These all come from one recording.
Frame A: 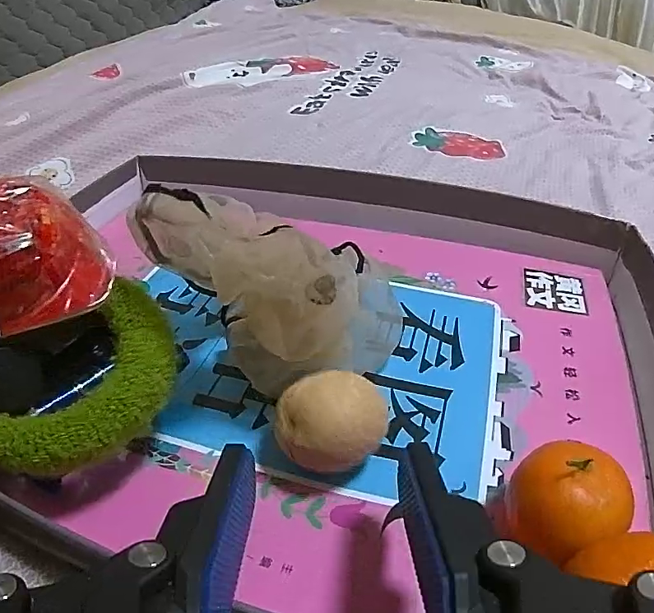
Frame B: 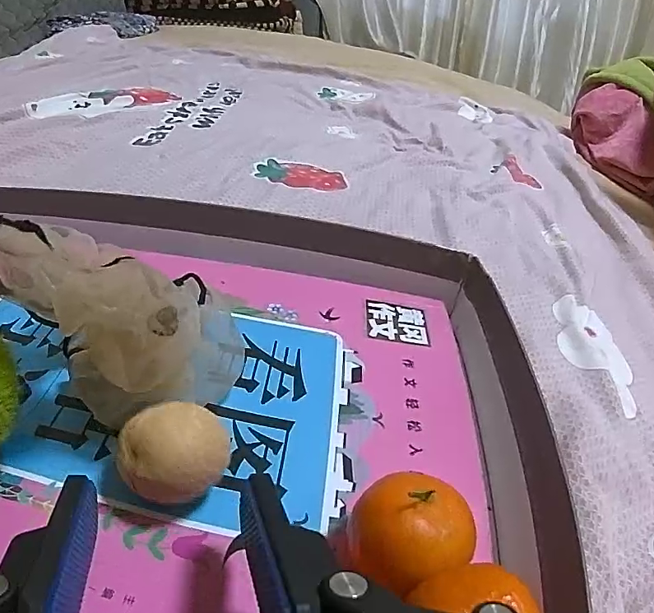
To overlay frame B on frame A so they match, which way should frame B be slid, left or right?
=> Right
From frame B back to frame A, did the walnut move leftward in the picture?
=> No
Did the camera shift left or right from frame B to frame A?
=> Left
